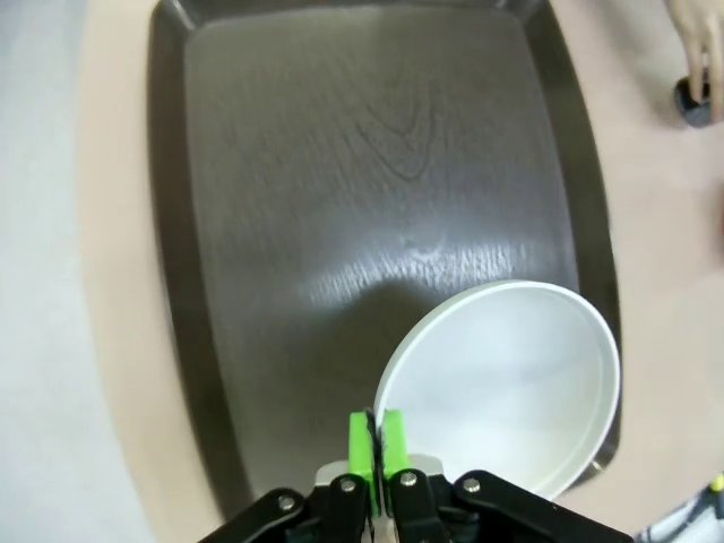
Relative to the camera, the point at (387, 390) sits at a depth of 5.3 in.
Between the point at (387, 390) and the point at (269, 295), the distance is 4.7 in.
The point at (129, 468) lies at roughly 8.5 in from the camera.
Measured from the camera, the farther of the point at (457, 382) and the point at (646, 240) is the point at (646, 240).
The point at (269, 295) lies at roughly 9.2 in from the camera.
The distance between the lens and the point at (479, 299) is 5.7 in.
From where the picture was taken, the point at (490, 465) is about 6.3 in away.
